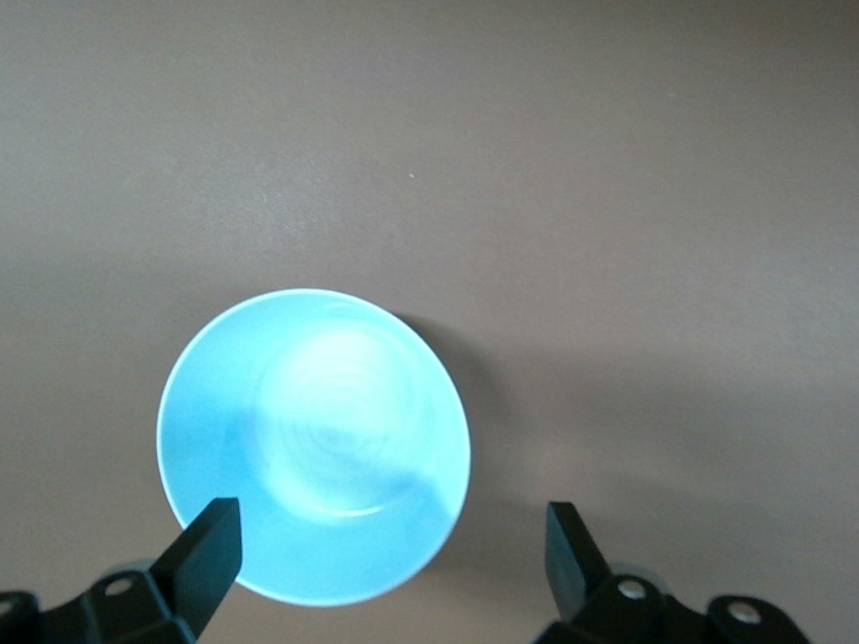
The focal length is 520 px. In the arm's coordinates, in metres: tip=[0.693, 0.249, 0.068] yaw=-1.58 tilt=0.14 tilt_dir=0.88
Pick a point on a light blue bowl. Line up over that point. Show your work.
Light blue bowl: pixel (309, 408)
Going straight down, the gripper lands at: (422, 458)
Gap right in the picture ~ -0.050 m
Gap up in the picture ~ 0.021 m
Picture right, in the arm's axes = (cos(yaw), sin(yaw)) = (cos(-1.58), sin(-1.58)) = (-0.009, -1.000)
Picture up, in the arm's axes = (-sin(yaw), cos(yaw)) = (1.000, -0.009)
Move = gap right * picture right + gap up * picture up = -0.050 * (-0.009, -1.000) + 0.021 * (1.000, -0.009) = (0.021, 0.050) m
Goal = tip + move = (0.693, 0.249) + (0.021, 0.050) = (0.714, 0.299) m
Distance to move = sqrt(0.021**2 + 0.050**2) = 0.054 m
Lined up before the move (within 0.02 m)? 0.054 >= 0.02, so no
